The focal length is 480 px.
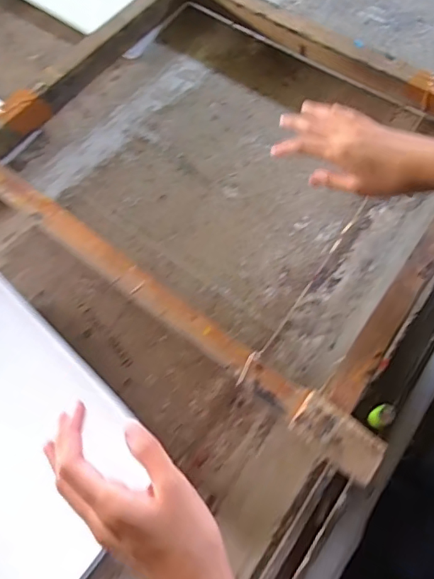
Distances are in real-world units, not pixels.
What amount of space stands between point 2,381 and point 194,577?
262mm

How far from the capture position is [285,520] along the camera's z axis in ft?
1.415

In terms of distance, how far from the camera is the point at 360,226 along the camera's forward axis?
0.504 metres

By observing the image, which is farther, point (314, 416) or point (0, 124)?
point (0, 124)

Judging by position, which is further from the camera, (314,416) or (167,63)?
(167,63)

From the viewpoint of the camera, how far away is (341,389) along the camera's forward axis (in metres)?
0.407

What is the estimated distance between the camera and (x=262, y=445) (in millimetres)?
453

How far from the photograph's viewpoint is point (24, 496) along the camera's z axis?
0.453 meters

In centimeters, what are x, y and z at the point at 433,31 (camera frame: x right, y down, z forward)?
(29.5, -34.8, 57.9)

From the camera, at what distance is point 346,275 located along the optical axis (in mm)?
488

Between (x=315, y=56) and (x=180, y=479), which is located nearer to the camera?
(x=180, y=479)

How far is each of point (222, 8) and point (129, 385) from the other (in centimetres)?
48.4

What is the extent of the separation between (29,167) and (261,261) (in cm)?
30.5

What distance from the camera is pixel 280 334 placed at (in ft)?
1.564

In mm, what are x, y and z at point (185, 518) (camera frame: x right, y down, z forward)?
(-17, 133, 323)

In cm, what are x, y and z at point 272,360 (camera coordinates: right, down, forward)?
(5.4, 6.3, 47.1)

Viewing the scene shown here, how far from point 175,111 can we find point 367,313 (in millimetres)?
340

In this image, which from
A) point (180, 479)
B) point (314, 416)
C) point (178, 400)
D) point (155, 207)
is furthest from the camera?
point (155, 207)

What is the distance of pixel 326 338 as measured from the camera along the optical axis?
0.472 m

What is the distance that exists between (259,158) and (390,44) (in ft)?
0.826

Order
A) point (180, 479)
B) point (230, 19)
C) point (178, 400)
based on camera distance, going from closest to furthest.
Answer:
point (180, 479), point (178, 400), point (230, 19)

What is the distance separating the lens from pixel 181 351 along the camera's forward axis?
485mm

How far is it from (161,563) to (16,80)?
1.941 ft
